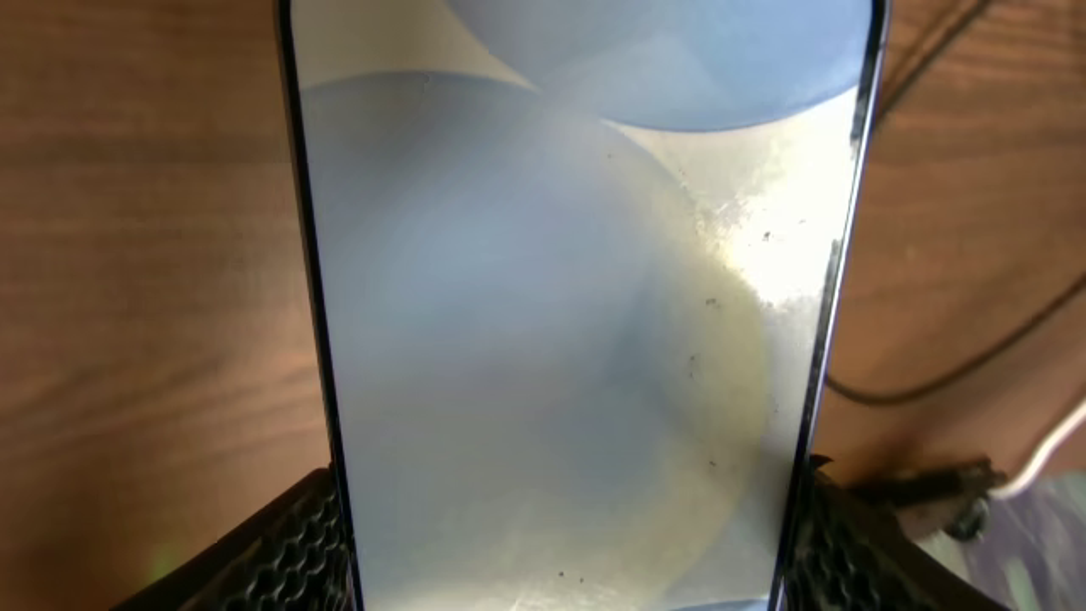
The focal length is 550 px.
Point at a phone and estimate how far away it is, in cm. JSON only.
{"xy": [579, 160], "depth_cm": 7.5}
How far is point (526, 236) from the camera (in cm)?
7.8
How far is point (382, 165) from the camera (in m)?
0.075
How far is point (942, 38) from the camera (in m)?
0.222
